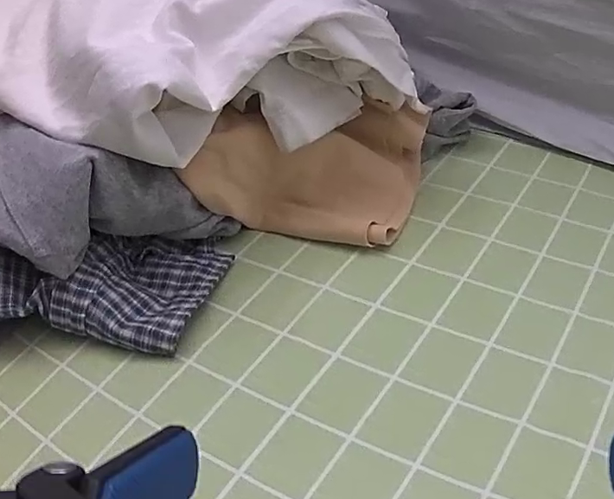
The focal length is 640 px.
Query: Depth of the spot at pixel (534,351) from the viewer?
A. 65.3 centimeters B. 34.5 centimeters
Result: B
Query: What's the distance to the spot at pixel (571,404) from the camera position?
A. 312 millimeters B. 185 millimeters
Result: A
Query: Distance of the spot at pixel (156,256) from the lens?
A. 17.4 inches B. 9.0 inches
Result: A
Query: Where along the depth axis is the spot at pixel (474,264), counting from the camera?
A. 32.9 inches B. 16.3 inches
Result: B
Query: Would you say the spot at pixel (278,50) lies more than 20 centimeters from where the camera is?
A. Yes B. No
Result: A
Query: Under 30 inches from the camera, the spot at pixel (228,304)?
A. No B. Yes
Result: B
